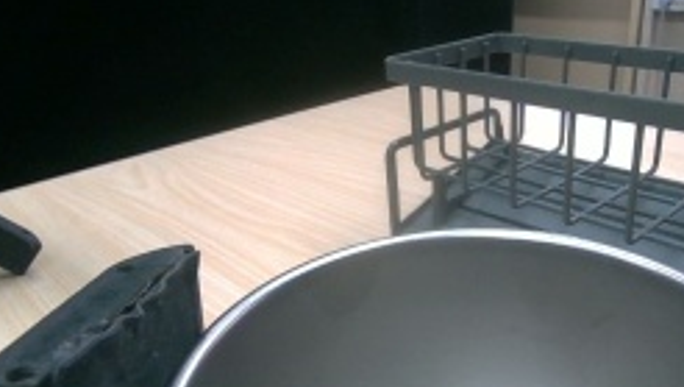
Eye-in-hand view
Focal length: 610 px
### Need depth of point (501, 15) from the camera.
1417 millimeters

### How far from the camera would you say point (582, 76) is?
1720 millimeters

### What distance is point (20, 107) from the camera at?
946 millimeters

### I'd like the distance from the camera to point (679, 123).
192 millimeters

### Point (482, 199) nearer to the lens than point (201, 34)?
Yep

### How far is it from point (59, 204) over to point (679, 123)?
404 millimeters

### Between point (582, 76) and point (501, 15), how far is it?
452 millimeters

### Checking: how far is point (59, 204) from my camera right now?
450 millimeters

